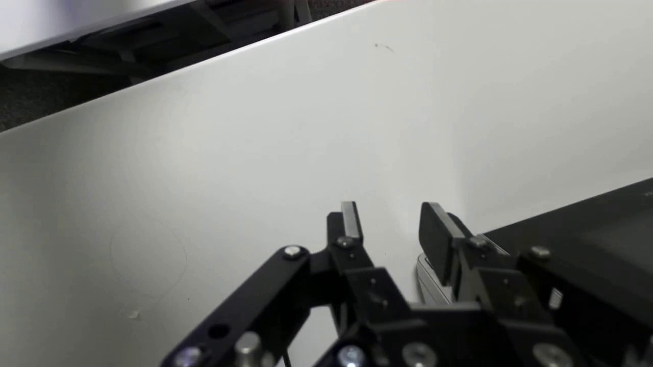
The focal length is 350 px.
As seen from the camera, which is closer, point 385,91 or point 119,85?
point 385,91

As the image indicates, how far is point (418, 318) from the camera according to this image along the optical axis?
8.1 centimetres

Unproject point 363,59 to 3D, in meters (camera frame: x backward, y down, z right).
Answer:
(-0.351, -0.124, 0.043)

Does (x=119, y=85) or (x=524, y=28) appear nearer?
(x=524, y=28)

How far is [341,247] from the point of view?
0.124 m

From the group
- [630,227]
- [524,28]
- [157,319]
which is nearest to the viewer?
[630,227]

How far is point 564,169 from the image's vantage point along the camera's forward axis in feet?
1.296

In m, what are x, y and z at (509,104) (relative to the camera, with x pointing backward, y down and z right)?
(-0.372, -0.084, 0.201)

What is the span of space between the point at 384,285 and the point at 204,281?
1.145ft

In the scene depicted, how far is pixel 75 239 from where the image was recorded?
0.376 metres

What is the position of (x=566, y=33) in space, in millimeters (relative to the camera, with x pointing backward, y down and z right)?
(-359, -154, 252)

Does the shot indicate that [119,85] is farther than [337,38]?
Yes

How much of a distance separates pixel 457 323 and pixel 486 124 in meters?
0.335

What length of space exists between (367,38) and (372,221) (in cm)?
19.3

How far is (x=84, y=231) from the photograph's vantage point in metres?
0.374

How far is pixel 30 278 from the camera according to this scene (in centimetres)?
38.3

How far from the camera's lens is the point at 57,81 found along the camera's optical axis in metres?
1.197

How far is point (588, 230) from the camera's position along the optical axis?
33.7cm

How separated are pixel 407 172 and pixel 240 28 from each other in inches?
36.51

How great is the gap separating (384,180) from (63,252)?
35.8cm

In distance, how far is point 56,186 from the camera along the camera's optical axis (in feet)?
1.186

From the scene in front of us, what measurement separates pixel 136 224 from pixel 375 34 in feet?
1.046

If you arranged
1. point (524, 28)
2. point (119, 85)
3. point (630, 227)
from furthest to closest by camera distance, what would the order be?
point (119, 85), point (524, 28), point (630, 227)
